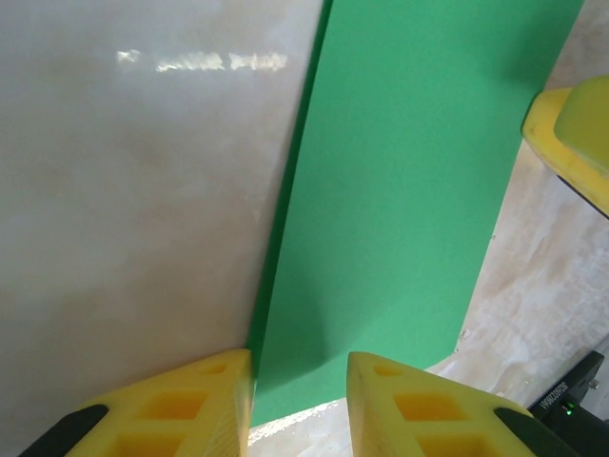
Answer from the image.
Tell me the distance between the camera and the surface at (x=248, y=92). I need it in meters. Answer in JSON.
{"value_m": 0.067}
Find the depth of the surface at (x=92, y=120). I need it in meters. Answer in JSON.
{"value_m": 0.055}
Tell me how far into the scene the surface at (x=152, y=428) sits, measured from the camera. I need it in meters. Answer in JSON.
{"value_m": 0.059}
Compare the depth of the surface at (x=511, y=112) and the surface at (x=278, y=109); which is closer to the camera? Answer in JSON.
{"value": "surface at (x=278, y=109)"}
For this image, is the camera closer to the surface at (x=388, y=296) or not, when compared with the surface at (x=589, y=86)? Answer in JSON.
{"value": false}
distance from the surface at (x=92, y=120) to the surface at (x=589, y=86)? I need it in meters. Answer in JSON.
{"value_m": 0.106}
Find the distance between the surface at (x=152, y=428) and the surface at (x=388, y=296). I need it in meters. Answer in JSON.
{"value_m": 0.079}
